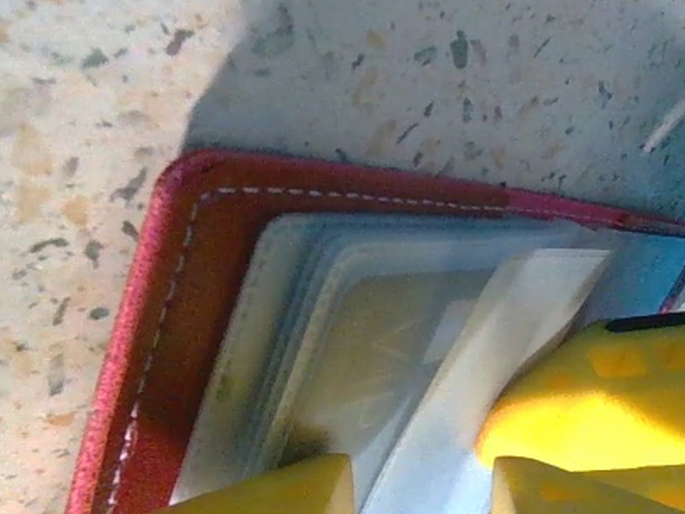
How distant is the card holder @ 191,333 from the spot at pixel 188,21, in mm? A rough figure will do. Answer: 33 mm
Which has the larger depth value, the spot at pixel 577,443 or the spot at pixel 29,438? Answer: the spot at pixel 577,443
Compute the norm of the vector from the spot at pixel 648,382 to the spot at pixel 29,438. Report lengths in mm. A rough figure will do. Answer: 104 mm
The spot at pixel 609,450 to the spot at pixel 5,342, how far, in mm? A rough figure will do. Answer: 106 mm
